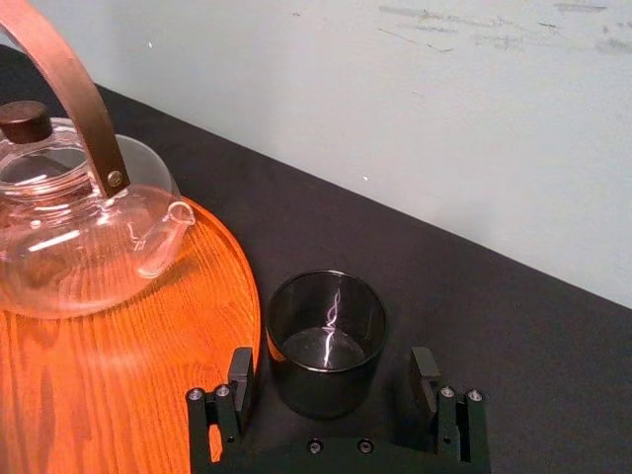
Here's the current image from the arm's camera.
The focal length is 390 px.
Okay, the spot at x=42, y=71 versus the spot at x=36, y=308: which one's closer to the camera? The spot at x=42, y=71.
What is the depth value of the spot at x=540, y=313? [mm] 285 millimetres.
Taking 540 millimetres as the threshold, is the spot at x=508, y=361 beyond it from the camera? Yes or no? No.
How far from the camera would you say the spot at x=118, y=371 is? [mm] 236 millimetres.
